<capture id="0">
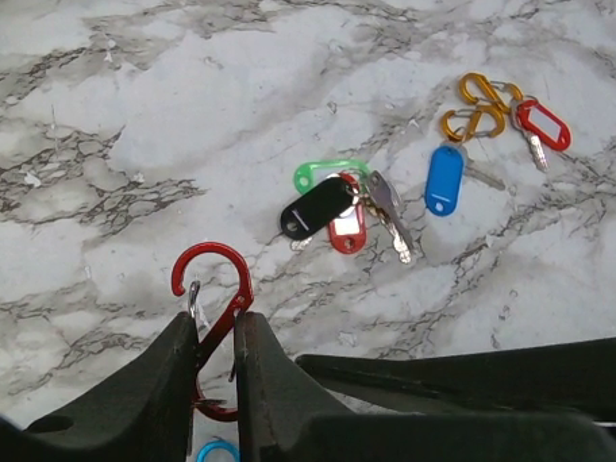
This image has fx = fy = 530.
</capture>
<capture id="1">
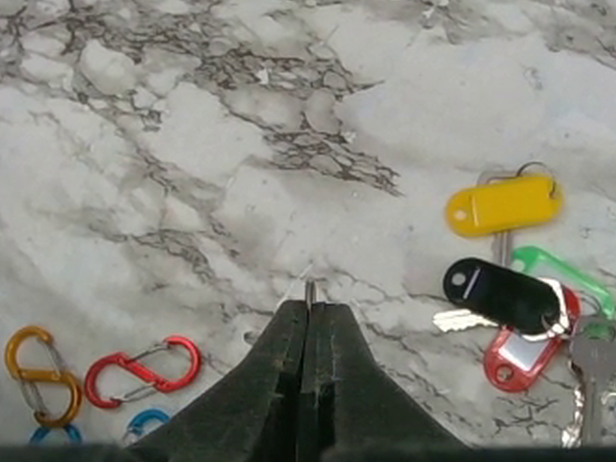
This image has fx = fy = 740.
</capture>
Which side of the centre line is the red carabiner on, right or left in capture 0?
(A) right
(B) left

(B) left

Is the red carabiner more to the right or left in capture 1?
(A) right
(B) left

(B) left

